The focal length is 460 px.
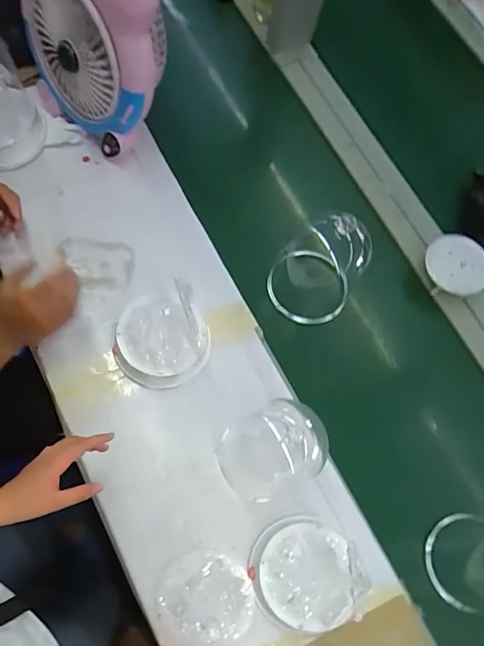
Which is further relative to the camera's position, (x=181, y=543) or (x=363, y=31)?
(x=363, y=31)

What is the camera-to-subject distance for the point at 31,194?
0.84m

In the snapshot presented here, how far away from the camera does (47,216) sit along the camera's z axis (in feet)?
2.80

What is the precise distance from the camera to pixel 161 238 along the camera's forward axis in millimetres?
832

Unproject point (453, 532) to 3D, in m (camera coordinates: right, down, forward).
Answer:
(0.299, 0.304, 0.667)

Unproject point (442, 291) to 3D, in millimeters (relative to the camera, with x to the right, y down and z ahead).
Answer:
(316, -38, 826)

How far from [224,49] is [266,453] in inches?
35.67

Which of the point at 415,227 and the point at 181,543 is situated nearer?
the point at 181,543

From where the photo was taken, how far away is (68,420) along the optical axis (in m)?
0.65

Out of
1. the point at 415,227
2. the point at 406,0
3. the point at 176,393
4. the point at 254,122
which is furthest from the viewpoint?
the point at 254,122

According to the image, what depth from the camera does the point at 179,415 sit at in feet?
2.23

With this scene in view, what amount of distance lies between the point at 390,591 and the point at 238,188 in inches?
44.75

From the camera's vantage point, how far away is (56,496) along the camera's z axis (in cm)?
45.4

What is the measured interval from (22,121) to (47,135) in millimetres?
56

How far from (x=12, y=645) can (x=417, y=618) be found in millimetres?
532

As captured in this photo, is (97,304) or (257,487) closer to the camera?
(257,487)

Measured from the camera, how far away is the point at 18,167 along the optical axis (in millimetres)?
824

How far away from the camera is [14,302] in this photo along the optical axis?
0.62m

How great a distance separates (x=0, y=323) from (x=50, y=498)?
0.29m

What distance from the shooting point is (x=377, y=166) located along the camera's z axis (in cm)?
92.2

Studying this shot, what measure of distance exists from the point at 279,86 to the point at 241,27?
14.1 centimetres

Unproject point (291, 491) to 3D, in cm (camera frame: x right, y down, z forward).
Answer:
(6.9, 24.2, 63.7)

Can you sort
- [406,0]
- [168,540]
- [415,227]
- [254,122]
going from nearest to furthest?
[168,540] < [415,227] < [406,0] < [254,122]
